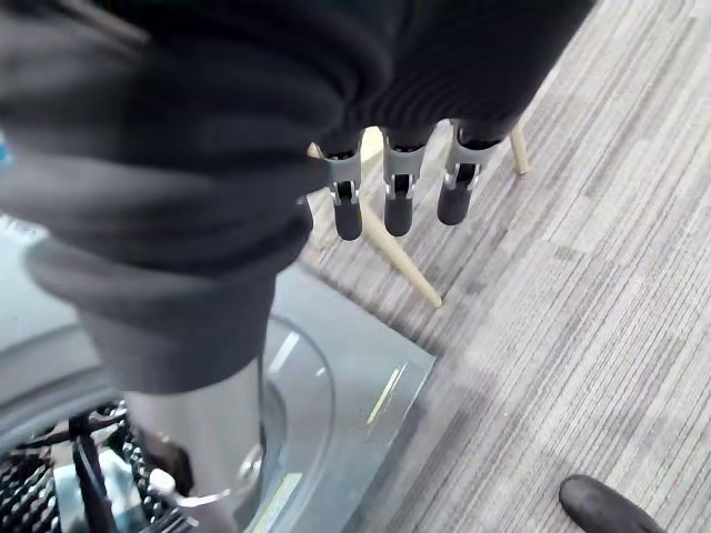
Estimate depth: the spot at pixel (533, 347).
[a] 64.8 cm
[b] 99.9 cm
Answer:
[a] 64.8 cm
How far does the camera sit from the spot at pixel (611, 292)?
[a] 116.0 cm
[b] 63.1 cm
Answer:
[b] 63.1 cm
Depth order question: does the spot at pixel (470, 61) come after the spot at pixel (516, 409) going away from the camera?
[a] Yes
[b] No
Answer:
[b] No
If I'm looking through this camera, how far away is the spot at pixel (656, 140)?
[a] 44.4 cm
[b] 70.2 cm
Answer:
[b] 70.2 cm
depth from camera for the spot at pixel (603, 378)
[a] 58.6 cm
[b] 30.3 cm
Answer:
[a] 58.6 cm
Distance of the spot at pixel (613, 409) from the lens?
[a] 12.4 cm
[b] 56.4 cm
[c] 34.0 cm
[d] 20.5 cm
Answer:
[b] 56.4 cm
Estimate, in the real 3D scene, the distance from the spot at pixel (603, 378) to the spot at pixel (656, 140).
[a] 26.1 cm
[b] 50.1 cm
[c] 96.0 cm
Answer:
[b] 50.1 cm
